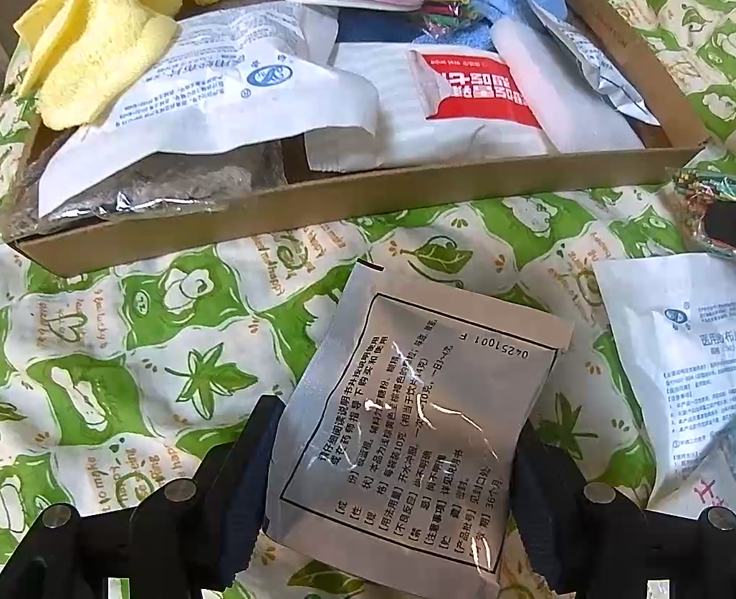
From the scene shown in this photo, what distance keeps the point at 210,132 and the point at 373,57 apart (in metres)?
0.089

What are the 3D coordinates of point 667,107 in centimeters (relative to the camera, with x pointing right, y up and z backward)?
(15.4, 10.0, -17.4)

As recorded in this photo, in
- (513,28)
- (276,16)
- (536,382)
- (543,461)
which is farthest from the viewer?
(513,28)

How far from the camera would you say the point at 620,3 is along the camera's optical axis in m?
0.232

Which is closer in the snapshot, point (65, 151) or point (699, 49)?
point (65, 151)

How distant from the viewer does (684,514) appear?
11.2cm

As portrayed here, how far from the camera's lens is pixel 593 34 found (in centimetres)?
21.1

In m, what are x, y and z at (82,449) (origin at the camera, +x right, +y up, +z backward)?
(-0.095, -0.049, -0.118)

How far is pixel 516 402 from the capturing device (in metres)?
0.106

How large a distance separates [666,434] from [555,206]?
10.3 centimetres

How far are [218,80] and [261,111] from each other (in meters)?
0.019

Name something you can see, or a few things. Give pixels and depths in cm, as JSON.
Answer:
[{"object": "white printed pouch", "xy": [714, 365], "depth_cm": 13.3}, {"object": "green-and-white quilt", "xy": [119, 376], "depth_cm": 13.0}, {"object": "yellow cloth", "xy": [107, 41], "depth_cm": 12.2}, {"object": "silver foil sachet", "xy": [415, 428], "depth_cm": 10.6}, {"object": "shallow cardboard box", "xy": [322, 193], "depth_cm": 14.4}]

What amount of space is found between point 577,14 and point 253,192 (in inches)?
9.64

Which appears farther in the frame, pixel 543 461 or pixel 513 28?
pixel 513 28

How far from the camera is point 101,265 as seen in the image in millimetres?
154

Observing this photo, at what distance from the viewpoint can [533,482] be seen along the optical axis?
0.273 feet

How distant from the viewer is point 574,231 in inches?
6.57

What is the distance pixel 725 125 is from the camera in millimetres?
171
